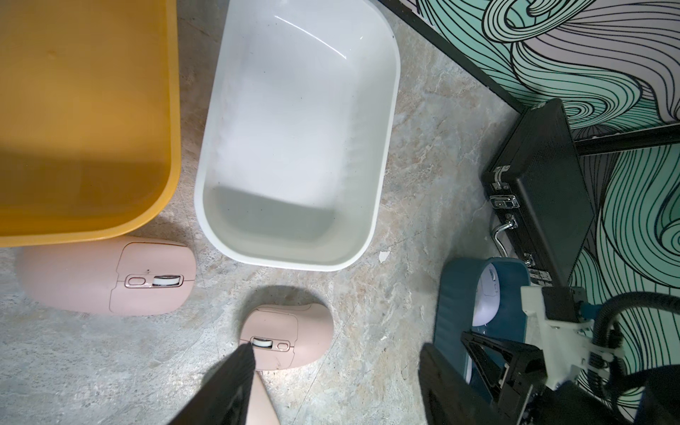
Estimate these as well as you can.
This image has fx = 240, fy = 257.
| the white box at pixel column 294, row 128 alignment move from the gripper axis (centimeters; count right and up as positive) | (-5, +5) |
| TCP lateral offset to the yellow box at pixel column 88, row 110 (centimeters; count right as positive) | -19 |
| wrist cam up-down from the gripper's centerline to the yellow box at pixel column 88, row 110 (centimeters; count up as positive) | +7 |
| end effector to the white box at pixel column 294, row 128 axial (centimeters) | 21 |
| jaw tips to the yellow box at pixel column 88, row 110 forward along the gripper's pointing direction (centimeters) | 14 |
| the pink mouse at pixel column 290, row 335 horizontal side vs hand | left |
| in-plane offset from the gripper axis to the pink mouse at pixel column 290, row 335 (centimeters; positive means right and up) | (-4, -12) |
